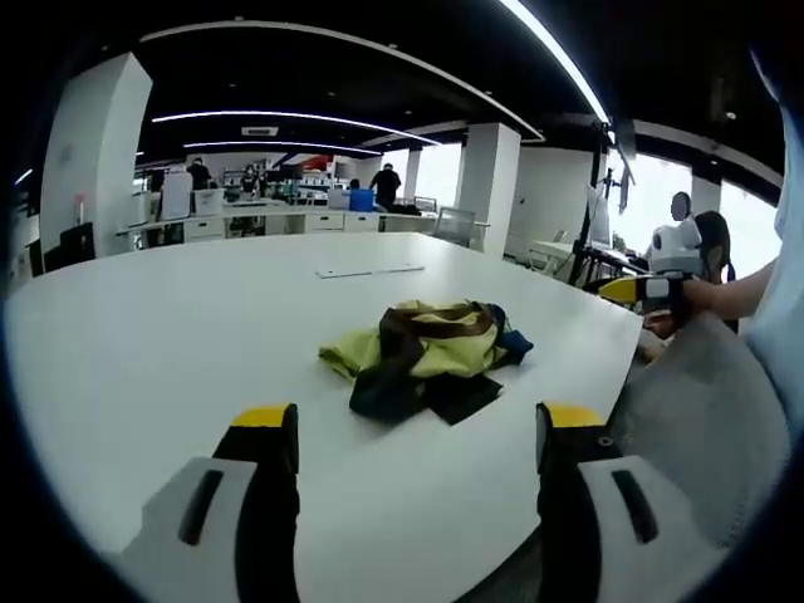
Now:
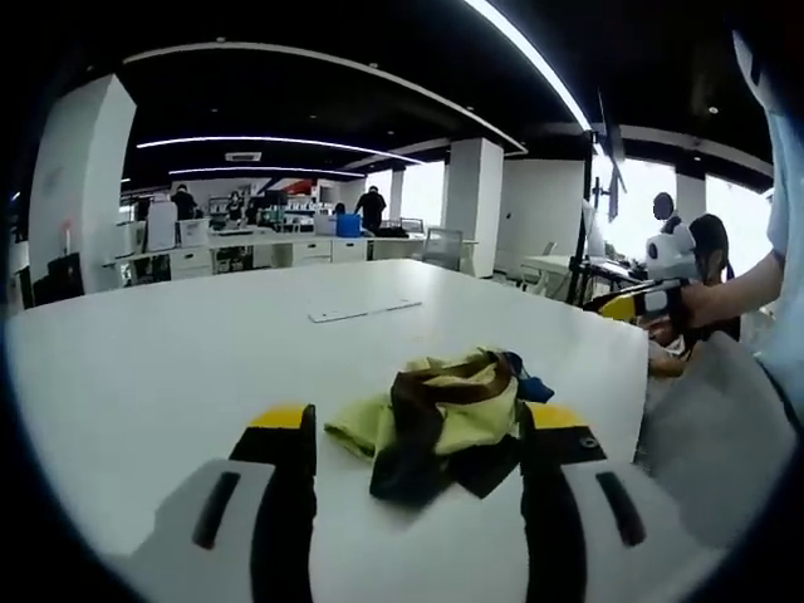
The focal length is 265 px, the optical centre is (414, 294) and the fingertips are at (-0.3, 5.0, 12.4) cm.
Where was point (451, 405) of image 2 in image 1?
[433, 339]
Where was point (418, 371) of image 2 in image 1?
[407, 309]
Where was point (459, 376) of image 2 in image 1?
[444, 317]
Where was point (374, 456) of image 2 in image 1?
[357, 375]
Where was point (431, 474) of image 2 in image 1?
[406, 395]
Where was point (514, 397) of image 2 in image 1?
[492, 342]
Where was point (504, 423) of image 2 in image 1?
[479, 362]
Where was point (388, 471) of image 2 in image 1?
[368, 385]
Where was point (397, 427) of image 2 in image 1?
[382, 352]
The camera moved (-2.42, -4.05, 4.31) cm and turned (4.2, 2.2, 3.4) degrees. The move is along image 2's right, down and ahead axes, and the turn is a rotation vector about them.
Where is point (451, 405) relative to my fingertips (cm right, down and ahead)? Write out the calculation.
Same point in image 1: (433, 339)
Lens distortion: too large to triangulate
Depth by eye ≈ 25.0 cm
Right of the camera ≈ 3.7 cm
Down from the camera ≈ 11.2 cm
From the fingertips = (right, down, depth) − fingertips = (3.7, 11.2, 25.0) − (-0.3, 5.0, 12.4) = (4.0, 6.2, 12.6) cm
Between the fingers? no
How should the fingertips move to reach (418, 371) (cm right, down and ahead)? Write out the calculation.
Same point in image 1: (407, 309)
Lens distortion: small
Corrected for the turn = (407, 309) rotated by (-4.2, -2.2, -3.4) degrees = (398, 329)
Shift in y = 329 − 371 = -42 px
Pixels from centre = 329 − 294 = 35 px
Depth = (focal length × move down − pixels from centre × move ahead) / shift = (265 × (-4.05) − 35 × 4.31) / (-42) = (-1073.25 − 150.85) / (-42) = -1224.1 / (-42) = 29.1 cm
Right of the camera ≈ 0.5 cm
Down from the camera ≈ 8.7 cm
From the fingertips = (right, down, depth) − fingertips = (0.5, 8.7, 29.1) − (-0.3, 5.0, 12.4) = (0.8, 3.7, 16.7) cm
Between the fingers? no
